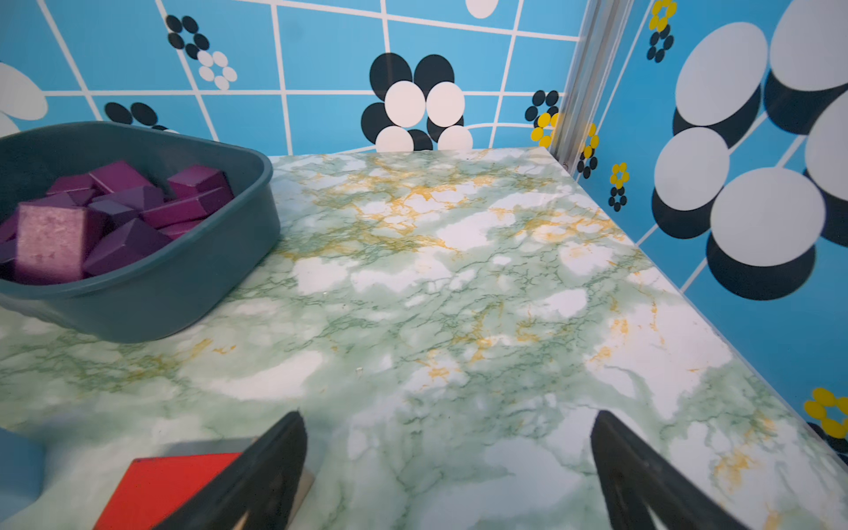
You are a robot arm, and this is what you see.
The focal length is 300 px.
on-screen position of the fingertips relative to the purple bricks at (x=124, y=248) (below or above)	Below.
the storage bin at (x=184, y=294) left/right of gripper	Left.
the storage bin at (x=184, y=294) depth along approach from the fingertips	10 cm.
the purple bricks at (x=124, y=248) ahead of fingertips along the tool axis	11 cm.
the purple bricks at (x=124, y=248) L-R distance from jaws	Left: 21 cm.
